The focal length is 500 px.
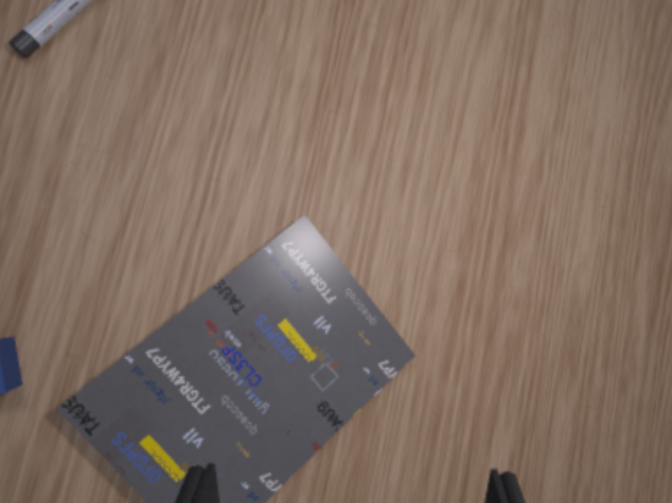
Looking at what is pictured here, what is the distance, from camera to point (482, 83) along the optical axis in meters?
0.51

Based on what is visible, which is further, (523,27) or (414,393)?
(523,27)

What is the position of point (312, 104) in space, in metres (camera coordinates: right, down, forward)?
(-0.020, -0.130, 0.453)

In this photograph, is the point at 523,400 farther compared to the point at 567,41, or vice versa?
the point at 567,41

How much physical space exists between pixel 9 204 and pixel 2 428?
0.526 ft

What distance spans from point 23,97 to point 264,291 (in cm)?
22.8

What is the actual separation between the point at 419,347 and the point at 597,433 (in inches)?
8.96

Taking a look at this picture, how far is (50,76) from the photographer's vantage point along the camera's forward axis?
39.7 centimetres

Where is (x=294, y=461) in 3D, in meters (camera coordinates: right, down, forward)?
(-0.032, 0.169, 0.391)

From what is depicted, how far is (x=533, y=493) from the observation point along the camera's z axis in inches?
18.57

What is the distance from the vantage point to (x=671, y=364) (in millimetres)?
537

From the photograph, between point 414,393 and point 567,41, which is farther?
point 567,41

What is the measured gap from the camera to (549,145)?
52.1 centimetres

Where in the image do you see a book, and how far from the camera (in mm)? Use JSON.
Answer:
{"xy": [243, 380], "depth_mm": 388}

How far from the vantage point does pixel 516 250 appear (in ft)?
1.63

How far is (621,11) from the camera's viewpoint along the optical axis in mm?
569

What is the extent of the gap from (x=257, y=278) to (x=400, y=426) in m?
0.19

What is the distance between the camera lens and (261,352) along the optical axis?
15.51 inches
